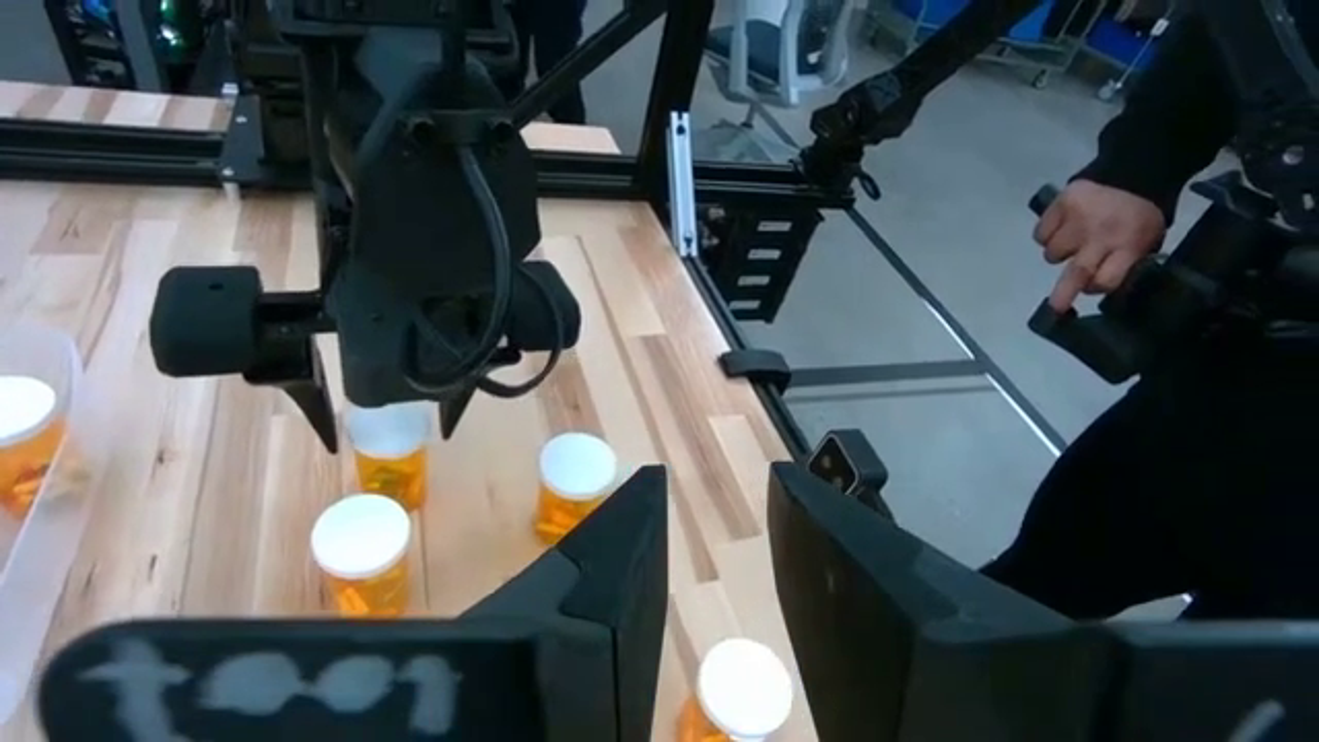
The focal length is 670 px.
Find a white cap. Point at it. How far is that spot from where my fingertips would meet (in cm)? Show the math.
Where the fingertips would meet: pixel (726, 494), depth ≈ 11.0 cm
White cap: pixel (363, 524), depth ≈ 33.2 cm
Ahead = object depth - fingertip depth = 33.2 - 11.0 = 22.2 cm
Right of the fingertips ≈ -16.0 cm
Down from the fingertips ≈ 5.4 cm
Total distance = √(ahead² + right² + down²) = √(22.2² + (-16.0)² + 5.4²) = 27.9 cm
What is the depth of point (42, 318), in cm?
46.1
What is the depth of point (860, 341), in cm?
216.7
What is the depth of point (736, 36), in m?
2.258
